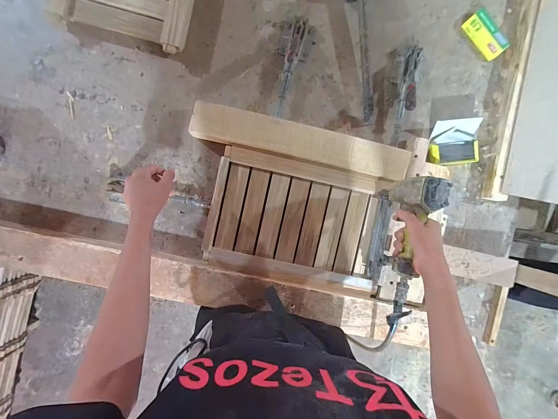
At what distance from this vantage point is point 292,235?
2.058ft

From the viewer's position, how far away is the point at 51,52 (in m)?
0.588

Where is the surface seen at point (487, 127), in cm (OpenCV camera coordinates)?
(56.5, -22.3, 67.2)

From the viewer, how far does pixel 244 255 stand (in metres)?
0.618

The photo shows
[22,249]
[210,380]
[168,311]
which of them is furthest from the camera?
[168,311]

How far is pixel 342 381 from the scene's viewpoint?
0.846ft

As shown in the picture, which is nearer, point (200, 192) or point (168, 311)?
point (200, 192)

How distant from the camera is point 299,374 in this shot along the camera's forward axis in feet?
0.857

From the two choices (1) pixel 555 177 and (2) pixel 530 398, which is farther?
(2) pixel 530 398

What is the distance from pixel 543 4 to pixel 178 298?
118.9cm

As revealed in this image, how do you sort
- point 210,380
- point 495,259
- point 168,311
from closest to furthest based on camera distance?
point 210,380 < point 495,259 < point 168,311

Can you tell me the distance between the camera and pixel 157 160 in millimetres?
619

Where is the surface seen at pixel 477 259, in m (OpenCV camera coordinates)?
(0.506, 0.127, 0.632)

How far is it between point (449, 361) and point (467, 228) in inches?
17.63

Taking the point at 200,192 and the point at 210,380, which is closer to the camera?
the point at 210,380

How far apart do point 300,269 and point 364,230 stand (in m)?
0.193

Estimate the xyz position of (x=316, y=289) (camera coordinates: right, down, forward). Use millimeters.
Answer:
(92, 198, 616)

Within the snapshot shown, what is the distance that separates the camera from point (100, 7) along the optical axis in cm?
57.7

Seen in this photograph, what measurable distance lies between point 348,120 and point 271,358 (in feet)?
1.902

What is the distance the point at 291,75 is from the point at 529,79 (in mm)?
658

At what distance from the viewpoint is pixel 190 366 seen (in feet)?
0.842

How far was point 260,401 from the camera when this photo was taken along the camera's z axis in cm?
21.6

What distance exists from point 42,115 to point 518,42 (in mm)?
1225
